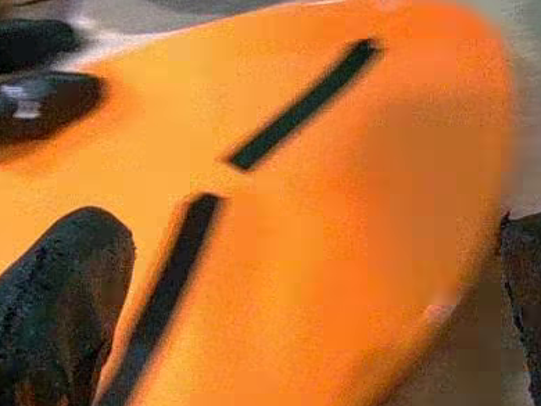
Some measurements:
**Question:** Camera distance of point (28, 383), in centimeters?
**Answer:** 6.5

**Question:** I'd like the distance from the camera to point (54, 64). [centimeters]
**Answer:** 31.8

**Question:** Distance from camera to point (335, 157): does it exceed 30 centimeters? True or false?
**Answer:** false

